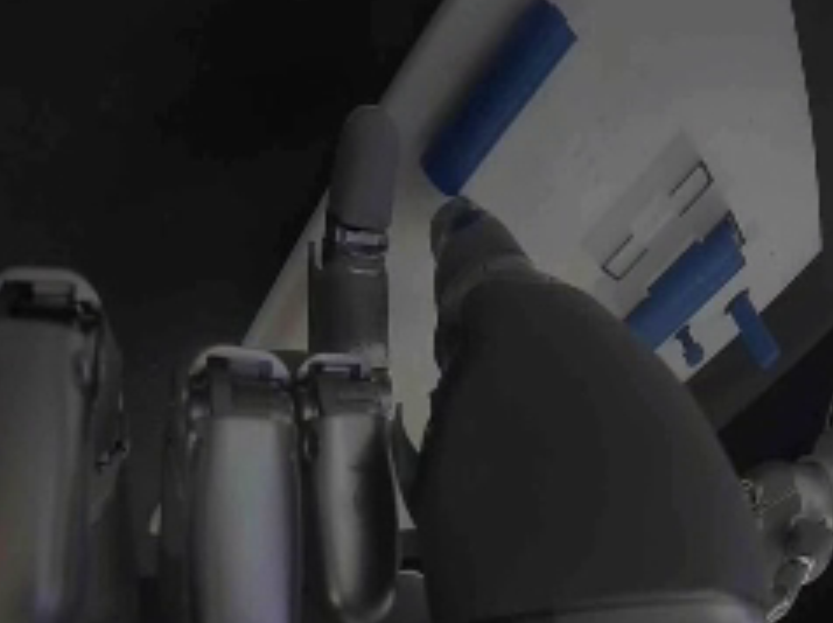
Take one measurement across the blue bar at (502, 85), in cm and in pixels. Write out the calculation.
Real size ≈ 5.1 cm
Edge pixels: (431, 180), (559, 10)
Size in the image = √((559 - 431)² + (180 - 10)²) = 213 px
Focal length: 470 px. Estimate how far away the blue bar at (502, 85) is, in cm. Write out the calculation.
Distance from the camera = focal length × real size / size in the image = 470 × 5.1 / 213 = 11.3 cm
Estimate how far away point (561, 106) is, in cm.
14.2
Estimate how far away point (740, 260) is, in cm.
18.3
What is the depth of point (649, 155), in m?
0.169
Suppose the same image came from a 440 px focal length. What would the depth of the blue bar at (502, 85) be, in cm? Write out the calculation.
Distance from the camera = focal length × real size / size in the image = 440 × 5.1 / 213 = 10.5 cm
